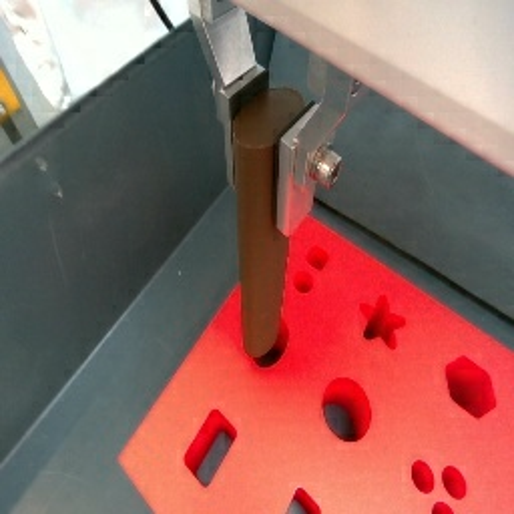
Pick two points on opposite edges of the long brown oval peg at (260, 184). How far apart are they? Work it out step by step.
True size ≈ 13.6 cm
Edges: (245, 345), (270, 91)
Size in pixels = √((270 - 245)² + (345 - 91)²) = 255 px
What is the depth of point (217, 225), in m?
0.38
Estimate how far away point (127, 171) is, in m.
0.30
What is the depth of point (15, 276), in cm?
24.5
